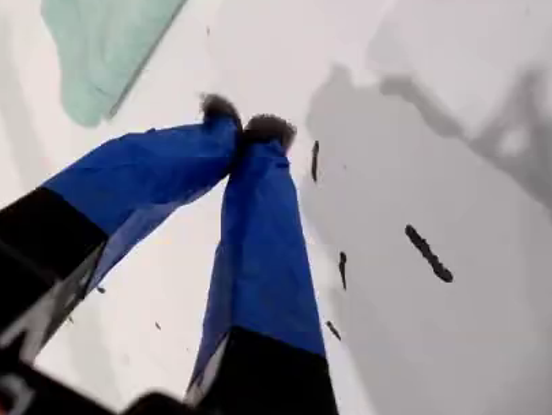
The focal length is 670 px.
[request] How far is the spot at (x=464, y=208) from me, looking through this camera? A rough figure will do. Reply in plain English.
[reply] I'd say 6 inches.
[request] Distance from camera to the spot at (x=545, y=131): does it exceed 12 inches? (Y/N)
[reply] N
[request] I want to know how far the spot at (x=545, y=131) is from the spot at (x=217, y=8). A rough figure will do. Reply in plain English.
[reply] 4 inches or so.
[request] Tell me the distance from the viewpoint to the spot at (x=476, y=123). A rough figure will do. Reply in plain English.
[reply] 6 inches, roughly.
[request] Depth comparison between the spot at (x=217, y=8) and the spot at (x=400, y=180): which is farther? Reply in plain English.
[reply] The spot at (x=217, y=8), it's more distant.
